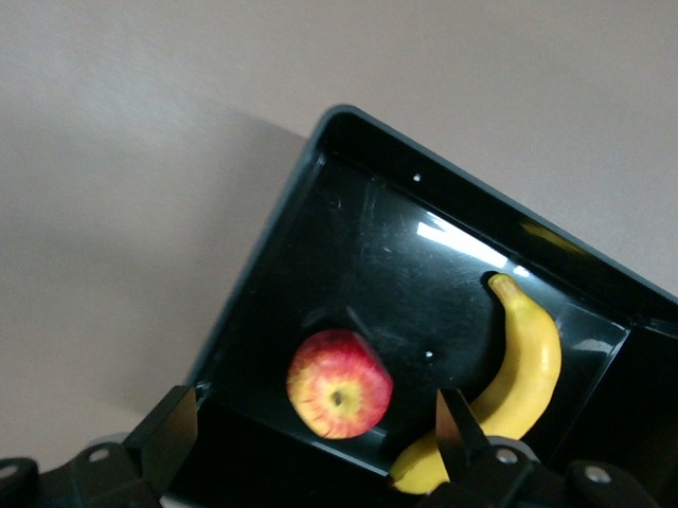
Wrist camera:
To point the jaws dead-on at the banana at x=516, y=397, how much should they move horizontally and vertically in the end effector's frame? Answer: 0.142 metres to the right / 0.055 metres down
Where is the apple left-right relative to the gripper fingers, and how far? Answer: 0.009 metres to the right
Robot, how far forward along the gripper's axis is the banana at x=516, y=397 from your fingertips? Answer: 0.140 metres
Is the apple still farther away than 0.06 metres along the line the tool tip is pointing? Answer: yes
